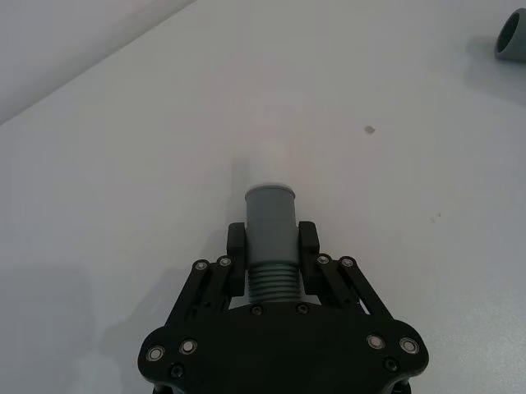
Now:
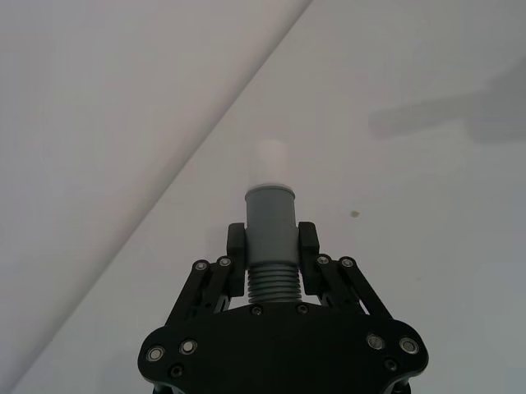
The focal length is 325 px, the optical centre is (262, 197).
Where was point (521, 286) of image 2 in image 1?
out of view
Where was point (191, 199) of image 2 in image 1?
[169, 62]
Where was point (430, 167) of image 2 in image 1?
[473, 104]
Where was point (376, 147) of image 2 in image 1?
[414, 67]
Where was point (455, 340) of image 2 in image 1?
[465, 296]
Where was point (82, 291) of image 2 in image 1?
out of view
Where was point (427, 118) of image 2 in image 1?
[481, 54]
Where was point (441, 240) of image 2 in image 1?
[470, 184]
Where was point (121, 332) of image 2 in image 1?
[24, 194]
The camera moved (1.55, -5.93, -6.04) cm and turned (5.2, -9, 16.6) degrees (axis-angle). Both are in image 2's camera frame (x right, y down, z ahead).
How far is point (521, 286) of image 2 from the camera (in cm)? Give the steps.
In image 1: out of view, so can't triangulate
Depth by eye: about 19.7 cm
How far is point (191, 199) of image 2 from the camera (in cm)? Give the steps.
In image 1: (169, 62)
Lens distortion: small
Corrected for the turn = (169, 62) rotated by (-5.2, 9, -16.6) degrees = (196, 122)
Shift in y = 122 - 199 = -77 px
Pixels from centre = 122 - 197 = -75 px
Depth = (focal length * move down - pixels from centre * move ahead) / shift = (325 * (-5.93) - (-75) * (-6.04)) / (-77) = (-1927.25 - 453) / (-77) = -2380.25 / (-77) = 30.9 cm
